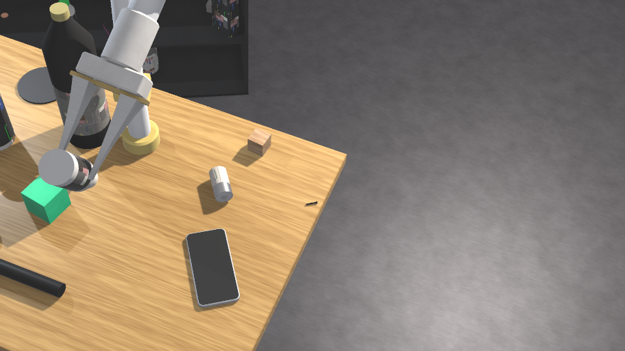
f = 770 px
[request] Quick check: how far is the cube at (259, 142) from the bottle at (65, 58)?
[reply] 0.39 m or so.
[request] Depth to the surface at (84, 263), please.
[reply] It's roughly 1.33 m from the lens.
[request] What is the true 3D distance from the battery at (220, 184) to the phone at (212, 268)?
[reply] Looks like 0.17 m.
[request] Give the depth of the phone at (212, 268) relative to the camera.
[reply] The depth is 1.33 m.
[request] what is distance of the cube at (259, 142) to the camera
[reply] That's 1.48 m.
